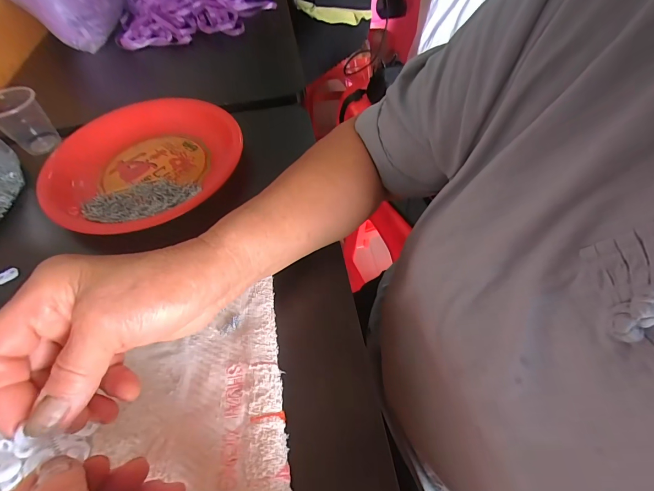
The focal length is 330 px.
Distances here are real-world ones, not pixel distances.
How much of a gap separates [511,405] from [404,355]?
128mm

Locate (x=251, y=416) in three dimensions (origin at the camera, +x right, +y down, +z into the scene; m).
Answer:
(-0.054, 0.122, 0.237)

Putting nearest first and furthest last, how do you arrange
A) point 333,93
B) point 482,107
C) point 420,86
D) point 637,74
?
point 637,74 < point 482,107 < point 420,86 < point 333,93

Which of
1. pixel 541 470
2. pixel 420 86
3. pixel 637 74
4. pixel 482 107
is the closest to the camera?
pixel 637 74

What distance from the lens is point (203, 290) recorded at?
20.0 cm

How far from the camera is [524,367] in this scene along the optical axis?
0.188 m

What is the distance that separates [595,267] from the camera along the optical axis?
16.9cm

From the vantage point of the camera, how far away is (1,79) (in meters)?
0.575

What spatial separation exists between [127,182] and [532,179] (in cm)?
41.3

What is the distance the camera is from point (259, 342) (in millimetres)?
267

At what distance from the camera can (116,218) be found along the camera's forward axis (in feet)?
1.142

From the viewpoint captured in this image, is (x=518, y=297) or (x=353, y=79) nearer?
(x=518, y=297)

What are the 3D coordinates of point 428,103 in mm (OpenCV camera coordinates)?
(77, -108, 253)

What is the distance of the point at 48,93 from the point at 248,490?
0.722 metres

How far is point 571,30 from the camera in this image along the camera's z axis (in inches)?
6.57

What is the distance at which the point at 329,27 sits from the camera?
968mm

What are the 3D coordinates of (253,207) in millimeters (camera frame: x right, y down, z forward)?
(-55, -29, 248)

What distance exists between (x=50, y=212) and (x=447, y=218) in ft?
1.290

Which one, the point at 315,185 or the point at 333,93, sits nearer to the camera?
the point at 315,185

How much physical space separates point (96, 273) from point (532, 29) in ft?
0.883

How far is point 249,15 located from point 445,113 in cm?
58.4

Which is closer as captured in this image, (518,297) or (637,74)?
(637,74)

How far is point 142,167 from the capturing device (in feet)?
1.346
